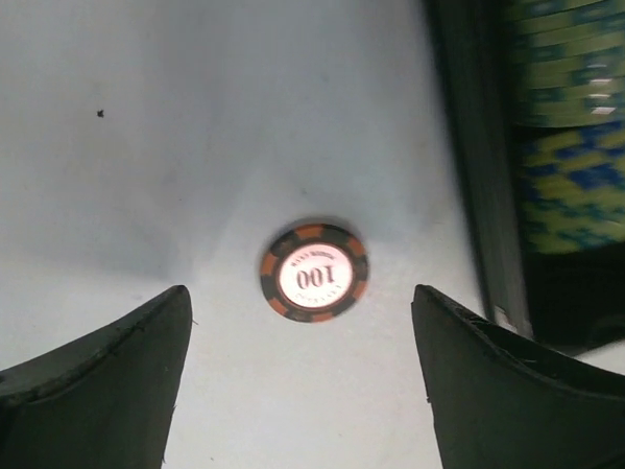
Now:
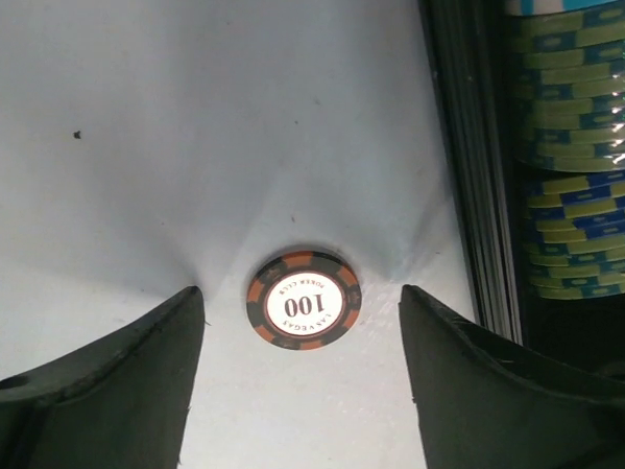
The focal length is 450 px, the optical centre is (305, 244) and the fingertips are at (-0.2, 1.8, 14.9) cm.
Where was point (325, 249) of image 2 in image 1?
[334, 221]
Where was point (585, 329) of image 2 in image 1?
[580, 288]
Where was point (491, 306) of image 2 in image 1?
[495, 273]
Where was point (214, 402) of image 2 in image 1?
[227, 380]
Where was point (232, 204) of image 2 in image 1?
[245, 179]
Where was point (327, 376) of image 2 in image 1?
[337, 349]
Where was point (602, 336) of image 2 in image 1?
[595, 294]
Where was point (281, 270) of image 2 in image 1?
[293, 242]
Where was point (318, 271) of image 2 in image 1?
[328, 242]
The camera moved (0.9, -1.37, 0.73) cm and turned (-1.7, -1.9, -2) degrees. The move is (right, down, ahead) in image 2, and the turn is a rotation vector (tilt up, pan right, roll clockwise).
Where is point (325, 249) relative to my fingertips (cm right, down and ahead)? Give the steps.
Match in image 1: (334, 221)
Lens distortion: small
With the camera's turn undone = (334, 221) rotated by (1.7, 1.9, 2) degrees = (350, 209)
Disparity in y = 209 − 249 = -40 px
Pixels from centre = 209 − 244 = -35 px
Depth = (focal length × move down − pixels from centre × move ahead) ÷ disparity = (450 × (-1.37) − (-35) × 0.73) ÷ (-40) = (-616.5 − (-25.55)) ÷ (-40) = -590.95 ÷ (-40) = 14.8 cm
Right of the camera = (x − centre x) × depth ÷ focal length = (325 − 305) × 14.8 ÷ 450 = 0.7 cm
Down from the camera = (y − centre y) × depth ÷ focal length = (249 − 244) × 14.8 ÷ 450 = 0.2 cm
Offset = (right, down, depth) − fingertips = (0.7, 0.2, 14.8) − (-0.2, 1.8, 14.9) = (0.9, -1.6, -0.1) cm
Would closing now pinch that exact spot? maybe
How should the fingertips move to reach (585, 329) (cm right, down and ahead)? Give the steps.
Match in image 1: (580, 288)
Lens distortion: small
With the camera's turn undone = (580, 288) rotated by (1.7, 1.9, 2) degrees = (599, 285)
Disparity in y = 285 − 329 = -44 px
Pixels from centre = 285 − 244 = 41 px
Depth = (focal length × move down − pixels from centre × move ahead) ÷ disparity = (450 × (-1.37) − 41 × 0.73) ÷ (-44) = (-616.5 − 29.93) ÷ (-44) = -646.43 ÷ (-44) = 14.7 cm
Right of the camera ≈ 9.3 cm
Down from the camera ≈ 2.8 cm
Offset = (right, down, depth) − fingertips = (9.3, 2.8, 14.7) − (-0.2, 1.8, 14.9) = (9.5, 1.0, -0.2) cm
Would closing now pinch that exact spot? no
